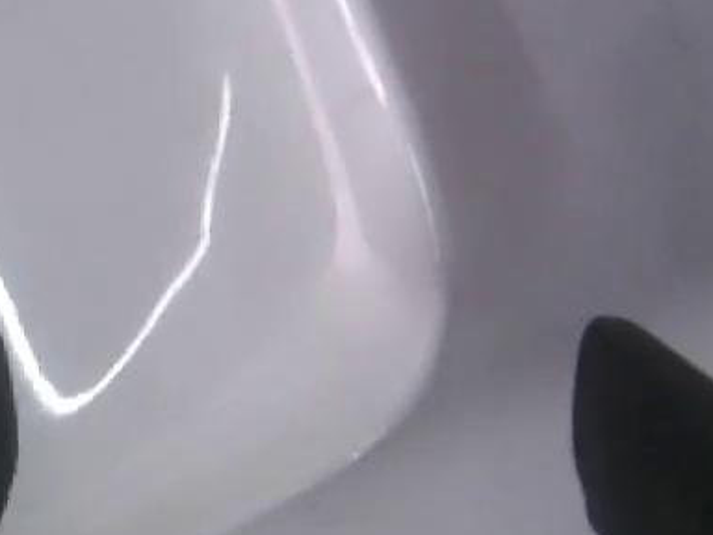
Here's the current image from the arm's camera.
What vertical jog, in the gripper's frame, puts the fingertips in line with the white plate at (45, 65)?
The gripper should go 0.034 metres up.
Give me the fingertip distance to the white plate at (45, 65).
It measures 0.094 metres.
